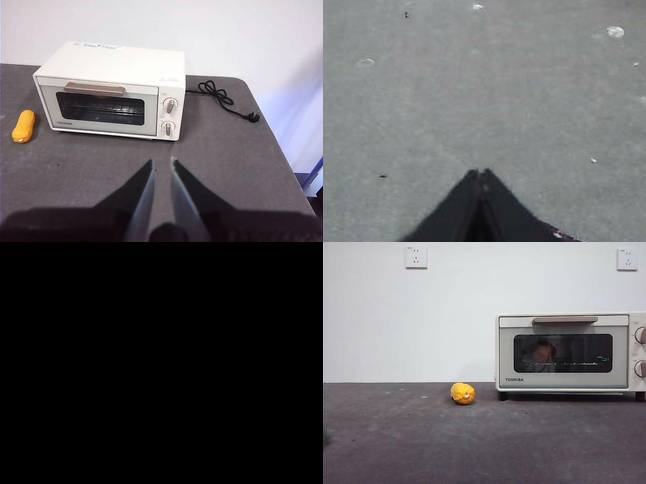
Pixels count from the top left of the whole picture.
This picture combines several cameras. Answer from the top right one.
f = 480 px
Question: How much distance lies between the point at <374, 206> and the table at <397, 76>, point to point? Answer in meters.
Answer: Roughly 0.143 meters.

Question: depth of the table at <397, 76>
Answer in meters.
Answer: It's roughly 0.397 meters from the lens.

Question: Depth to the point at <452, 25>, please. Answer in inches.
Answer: It's 18.6 inches away.

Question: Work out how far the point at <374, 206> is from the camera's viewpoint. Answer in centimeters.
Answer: 28.4 centimeters.

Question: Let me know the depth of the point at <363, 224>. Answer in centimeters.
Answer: It's 27.4 centimeters away.

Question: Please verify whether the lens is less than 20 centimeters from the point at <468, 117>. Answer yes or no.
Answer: no

